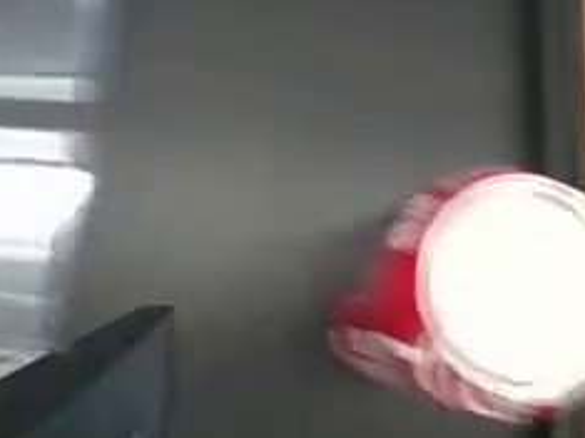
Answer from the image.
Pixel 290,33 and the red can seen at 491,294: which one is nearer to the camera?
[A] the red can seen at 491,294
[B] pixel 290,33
[A] the red can seen at 491,294
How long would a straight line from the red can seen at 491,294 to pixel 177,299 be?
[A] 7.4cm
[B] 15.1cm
[B] 15.1cm
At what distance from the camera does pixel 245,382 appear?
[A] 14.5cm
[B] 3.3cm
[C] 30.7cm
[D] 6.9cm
[C] 30.7cm
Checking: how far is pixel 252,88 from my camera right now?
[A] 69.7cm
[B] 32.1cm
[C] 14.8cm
[B] 32.1cm
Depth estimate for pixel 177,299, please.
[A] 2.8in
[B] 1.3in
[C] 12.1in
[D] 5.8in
[C] 12.1in
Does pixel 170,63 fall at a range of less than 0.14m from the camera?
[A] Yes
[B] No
[B] No
